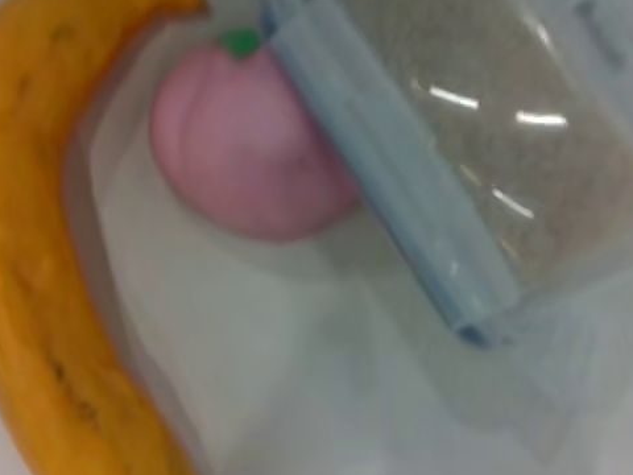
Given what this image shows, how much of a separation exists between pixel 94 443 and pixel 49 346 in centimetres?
2.9

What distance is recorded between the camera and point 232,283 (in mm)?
268

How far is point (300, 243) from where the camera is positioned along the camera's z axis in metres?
0.275

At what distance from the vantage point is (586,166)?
0.723ft

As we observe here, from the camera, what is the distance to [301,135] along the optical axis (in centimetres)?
22.4

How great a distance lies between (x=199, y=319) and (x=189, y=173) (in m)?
0.053

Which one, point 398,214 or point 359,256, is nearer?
point 398,214

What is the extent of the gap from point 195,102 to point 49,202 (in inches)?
1.95

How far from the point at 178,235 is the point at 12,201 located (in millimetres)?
61

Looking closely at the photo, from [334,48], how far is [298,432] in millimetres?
131

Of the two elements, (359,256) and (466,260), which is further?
(359,256)

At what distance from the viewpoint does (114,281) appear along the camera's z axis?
258mm

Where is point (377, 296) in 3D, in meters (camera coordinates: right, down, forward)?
(0.022, 0.021, 0.282)

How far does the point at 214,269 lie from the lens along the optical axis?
0.267 metres

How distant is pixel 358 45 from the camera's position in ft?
0.677

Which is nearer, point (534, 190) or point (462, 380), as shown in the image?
point (534, 190)

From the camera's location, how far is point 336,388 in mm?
275

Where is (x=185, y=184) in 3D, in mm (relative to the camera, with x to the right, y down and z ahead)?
(-39, -16, 241)

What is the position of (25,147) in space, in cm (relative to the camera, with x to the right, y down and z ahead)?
(-7.9, -2.4, 22.1)

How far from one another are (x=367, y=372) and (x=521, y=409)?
0.203 ft

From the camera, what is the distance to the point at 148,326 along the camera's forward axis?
0.852ft
